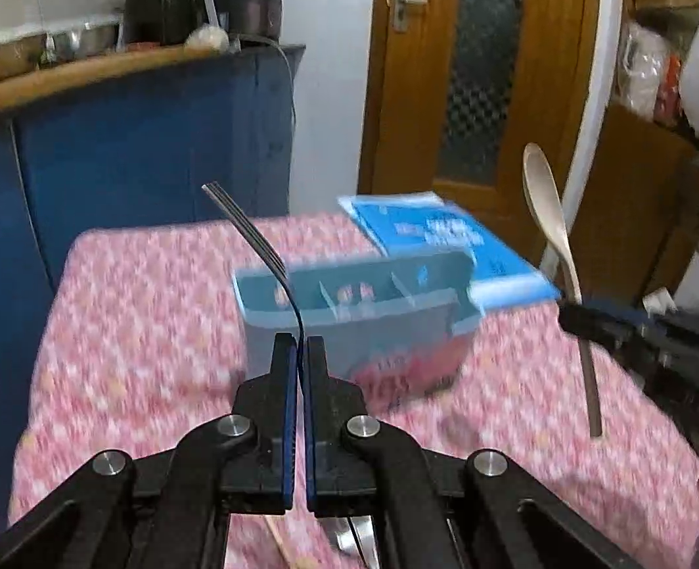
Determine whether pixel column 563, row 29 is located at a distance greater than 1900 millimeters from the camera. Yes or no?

no

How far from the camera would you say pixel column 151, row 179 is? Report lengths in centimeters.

It's 74.0 centimeters away.

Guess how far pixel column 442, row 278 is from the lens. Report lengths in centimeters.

It's roughly 34.7 centimeters from the lens.

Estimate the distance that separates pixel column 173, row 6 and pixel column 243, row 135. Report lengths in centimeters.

It's about 44.9 centimeters.

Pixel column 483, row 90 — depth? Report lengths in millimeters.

It's 1307 millimeters away.

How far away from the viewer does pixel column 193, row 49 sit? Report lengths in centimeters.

Approximately 72.0 centimeters.

